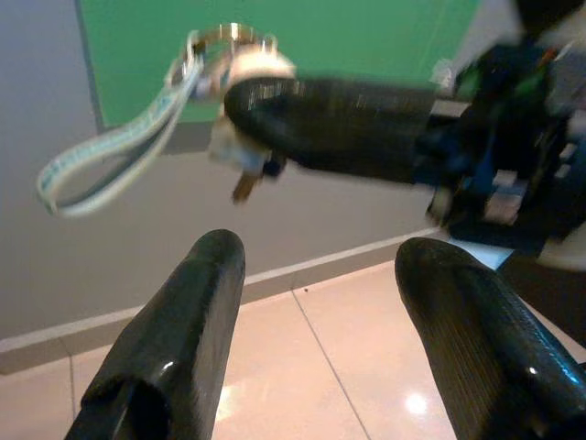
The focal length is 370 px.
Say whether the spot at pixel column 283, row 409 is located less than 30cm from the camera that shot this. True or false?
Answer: False.
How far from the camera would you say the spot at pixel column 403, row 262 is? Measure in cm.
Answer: About 9.8cm from the camera.
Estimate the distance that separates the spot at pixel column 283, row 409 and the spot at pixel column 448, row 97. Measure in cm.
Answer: Roughly 84.0cm.
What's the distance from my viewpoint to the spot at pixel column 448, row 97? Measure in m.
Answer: Close to 0.108m.
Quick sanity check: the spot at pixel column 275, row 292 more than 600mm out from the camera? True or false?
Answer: True.
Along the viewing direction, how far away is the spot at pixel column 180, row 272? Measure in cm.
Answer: 7.5cm or so.
